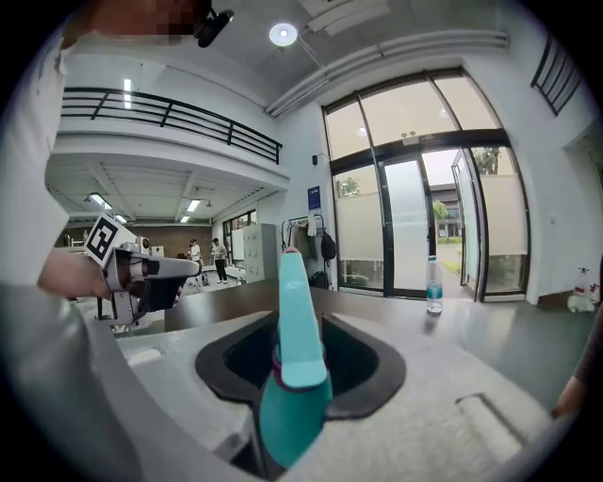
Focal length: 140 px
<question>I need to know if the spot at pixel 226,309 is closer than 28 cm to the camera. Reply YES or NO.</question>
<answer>NO</answer>
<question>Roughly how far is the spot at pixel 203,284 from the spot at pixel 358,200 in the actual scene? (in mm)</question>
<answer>5024</answer>
